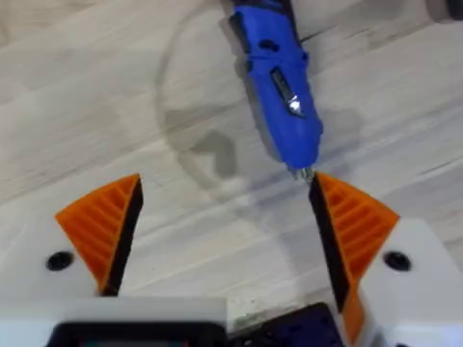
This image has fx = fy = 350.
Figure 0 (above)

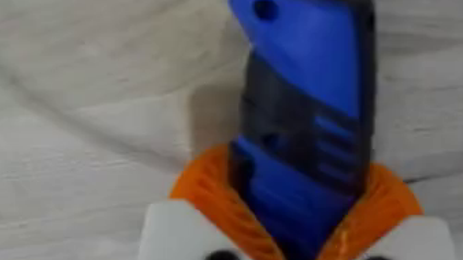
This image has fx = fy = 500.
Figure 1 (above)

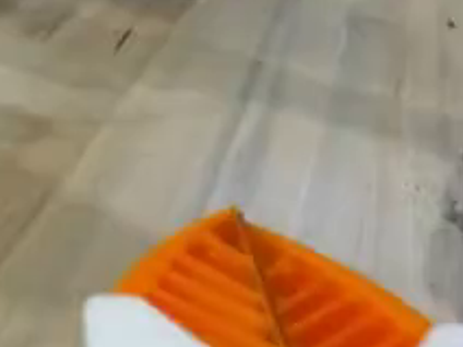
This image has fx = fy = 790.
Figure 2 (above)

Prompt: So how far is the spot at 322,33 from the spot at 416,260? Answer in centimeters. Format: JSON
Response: {"result_cm": 32.6}

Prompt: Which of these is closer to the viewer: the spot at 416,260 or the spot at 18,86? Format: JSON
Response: {"result": "spot at 416,260"}

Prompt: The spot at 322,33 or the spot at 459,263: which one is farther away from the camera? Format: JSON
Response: {"result": "spot at 322,33"}

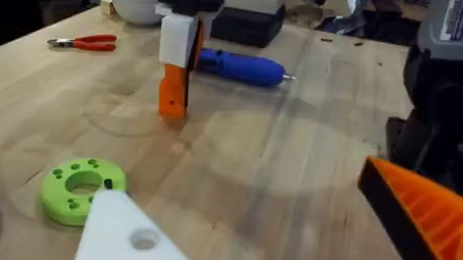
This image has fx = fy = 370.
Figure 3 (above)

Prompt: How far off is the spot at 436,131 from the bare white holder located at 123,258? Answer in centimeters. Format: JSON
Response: {"result_cm": 40.4}

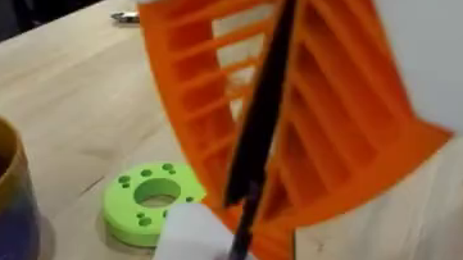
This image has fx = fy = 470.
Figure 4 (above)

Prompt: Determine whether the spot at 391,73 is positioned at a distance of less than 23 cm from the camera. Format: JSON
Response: {"result": true}

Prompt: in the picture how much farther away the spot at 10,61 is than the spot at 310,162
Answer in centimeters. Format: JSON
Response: {"result_cm": 52.3}

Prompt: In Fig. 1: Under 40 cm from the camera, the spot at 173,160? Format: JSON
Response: {"result": true}

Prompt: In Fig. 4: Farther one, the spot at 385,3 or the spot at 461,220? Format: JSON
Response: {"result": "spot at 461,220"}

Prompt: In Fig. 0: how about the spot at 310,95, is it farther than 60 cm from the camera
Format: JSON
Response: {"result": false}

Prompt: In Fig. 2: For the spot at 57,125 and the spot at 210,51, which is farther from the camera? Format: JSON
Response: {"result": "spot at 210,51"}

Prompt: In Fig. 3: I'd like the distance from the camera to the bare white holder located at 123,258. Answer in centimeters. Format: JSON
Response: {"result_cm": 12.1}

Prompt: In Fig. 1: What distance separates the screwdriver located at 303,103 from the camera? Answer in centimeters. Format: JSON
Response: {"result_cm": 17.3}

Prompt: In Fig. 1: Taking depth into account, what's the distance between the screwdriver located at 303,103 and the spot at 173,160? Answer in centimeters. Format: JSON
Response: {"result_cm": 6.1}

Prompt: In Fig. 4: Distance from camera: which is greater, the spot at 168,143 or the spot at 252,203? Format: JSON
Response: {"result": "spot at 168,143"}

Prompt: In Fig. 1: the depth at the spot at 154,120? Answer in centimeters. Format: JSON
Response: {"result_cm": 19.5}

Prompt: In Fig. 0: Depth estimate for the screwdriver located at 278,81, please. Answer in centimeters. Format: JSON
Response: {"result_cm": 30.3}

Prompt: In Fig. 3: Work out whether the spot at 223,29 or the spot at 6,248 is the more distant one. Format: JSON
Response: {"result": "spot at 223,29"}

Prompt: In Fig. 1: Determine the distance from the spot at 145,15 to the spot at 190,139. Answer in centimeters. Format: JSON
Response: {"result_cm": 5.1}

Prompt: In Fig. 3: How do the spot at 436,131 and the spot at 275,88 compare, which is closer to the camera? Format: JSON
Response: {"result": "spot at 436,131"}

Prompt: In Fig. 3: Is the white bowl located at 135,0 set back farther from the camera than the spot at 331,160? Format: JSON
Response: {"result": true}

